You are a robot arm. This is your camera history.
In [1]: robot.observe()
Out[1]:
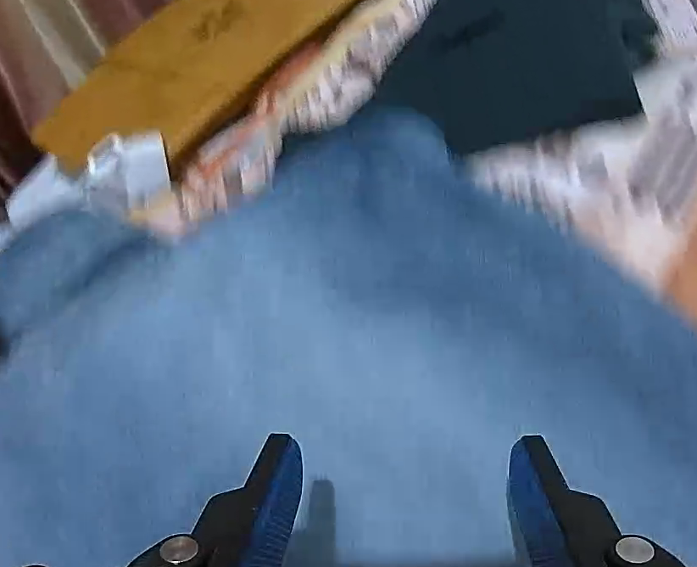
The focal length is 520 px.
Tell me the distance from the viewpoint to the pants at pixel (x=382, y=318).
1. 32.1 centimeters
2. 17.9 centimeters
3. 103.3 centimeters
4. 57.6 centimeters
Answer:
2
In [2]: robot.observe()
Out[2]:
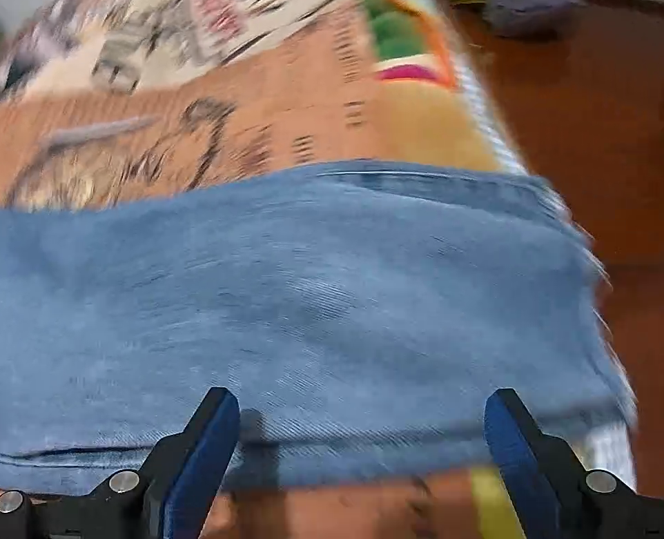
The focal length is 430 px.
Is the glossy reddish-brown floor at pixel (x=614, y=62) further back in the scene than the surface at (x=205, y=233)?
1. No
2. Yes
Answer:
2
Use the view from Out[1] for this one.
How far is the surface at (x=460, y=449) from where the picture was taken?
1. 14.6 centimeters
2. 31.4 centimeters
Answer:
1
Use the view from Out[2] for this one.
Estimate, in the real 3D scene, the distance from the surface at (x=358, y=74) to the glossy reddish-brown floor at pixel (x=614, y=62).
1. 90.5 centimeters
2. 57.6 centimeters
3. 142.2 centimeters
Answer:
3
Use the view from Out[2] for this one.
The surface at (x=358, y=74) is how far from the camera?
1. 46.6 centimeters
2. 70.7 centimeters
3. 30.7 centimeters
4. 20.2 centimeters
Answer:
3
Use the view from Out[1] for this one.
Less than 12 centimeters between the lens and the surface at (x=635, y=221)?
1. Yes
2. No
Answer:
2
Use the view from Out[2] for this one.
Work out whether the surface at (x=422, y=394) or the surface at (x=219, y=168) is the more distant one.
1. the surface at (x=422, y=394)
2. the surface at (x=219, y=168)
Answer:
2
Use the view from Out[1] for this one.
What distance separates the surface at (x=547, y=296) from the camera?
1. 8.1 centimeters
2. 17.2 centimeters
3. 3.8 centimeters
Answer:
2
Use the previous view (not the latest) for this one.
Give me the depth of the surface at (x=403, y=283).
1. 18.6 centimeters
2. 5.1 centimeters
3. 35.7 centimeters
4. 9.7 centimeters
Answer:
1
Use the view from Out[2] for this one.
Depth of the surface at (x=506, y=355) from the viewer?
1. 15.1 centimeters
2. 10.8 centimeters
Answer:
1
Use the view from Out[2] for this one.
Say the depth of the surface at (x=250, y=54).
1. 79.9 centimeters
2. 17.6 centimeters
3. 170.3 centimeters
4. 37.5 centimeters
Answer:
4
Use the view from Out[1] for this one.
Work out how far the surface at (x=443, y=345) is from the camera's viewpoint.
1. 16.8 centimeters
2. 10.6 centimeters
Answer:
1
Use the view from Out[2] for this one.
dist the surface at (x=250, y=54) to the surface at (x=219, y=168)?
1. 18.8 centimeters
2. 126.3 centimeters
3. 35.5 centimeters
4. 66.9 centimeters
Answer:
1
